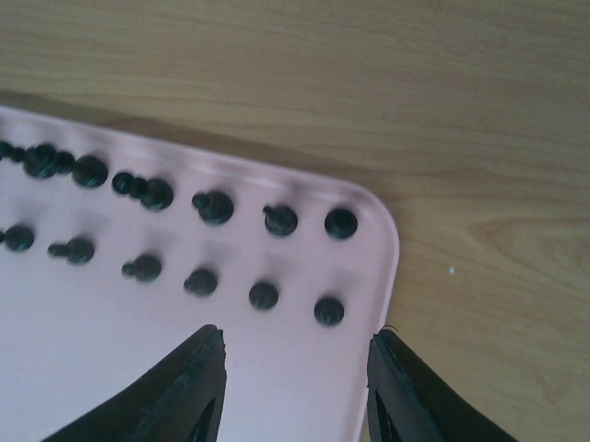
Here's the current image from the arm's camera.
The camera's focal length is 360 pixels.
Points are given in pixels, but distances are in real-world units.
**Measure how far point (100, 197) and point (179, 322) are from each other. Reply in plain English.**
~0.086 m

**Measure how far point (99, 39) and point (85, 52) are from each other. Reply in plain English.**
~0.012 m

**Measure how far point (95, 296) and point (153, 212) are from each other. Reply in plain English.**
~0.057 m

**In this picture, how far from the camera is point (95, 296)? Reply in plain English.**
Somewhere near 0.201 m.

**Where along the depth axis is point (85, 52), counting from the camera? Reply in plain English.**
0.222 m, roughly.

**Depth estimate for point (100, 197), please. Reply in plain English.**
Around 0.208 m.

